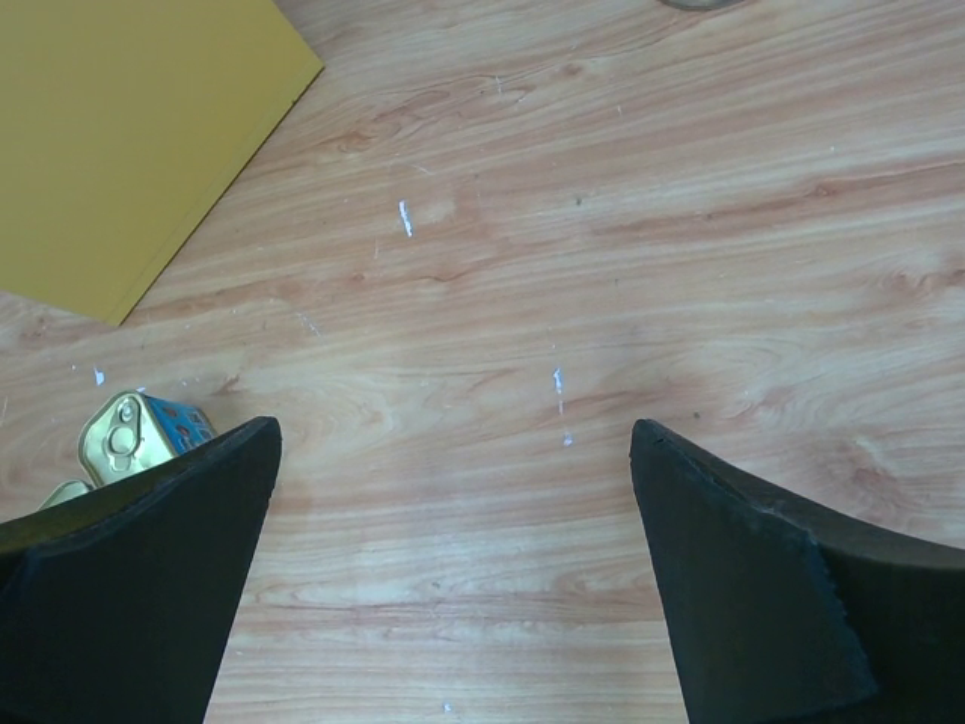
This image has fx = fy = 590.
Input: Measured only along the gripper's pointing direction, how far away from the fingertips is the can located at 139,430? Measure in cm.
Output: around 10.1 centimeters
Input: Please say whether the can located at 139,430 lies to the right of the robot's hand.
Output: no
